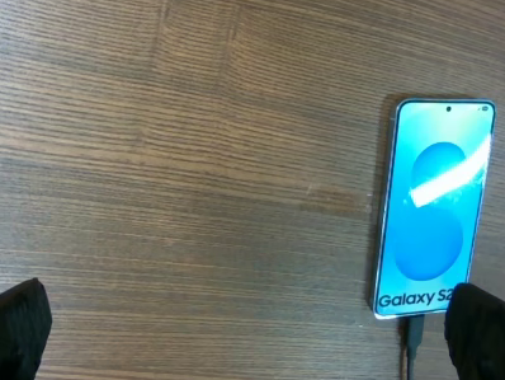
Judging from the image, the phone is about 14.5 cm long.
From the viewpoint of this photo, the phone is 25.1 cm away.
